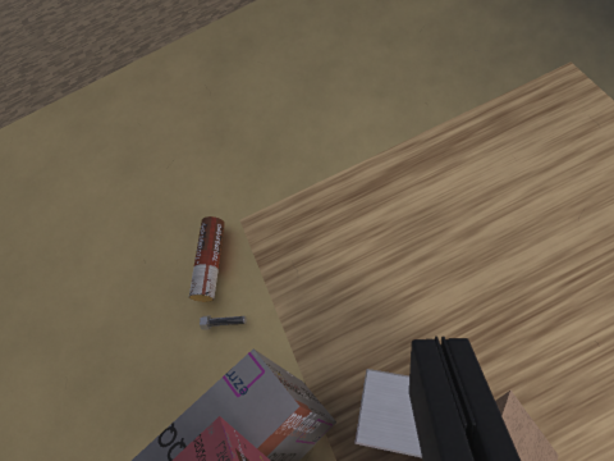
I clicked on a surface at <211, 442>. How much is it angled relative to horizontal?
About 40 deg.
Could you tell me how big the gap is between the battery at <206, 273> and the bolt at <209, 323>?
About 12mm.
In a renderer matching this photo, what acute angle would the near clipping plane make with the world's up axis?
About 60 deg.
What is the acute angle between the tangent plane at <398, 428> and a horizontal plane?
About 0 deg.
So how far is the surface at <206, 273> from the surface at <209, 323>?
About 37mm.
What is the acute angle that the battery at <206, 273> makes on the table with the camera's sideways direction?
About 88 deg.
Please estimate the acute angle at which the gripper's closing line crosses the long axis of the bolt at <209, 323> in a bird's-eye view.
About 0 deg.
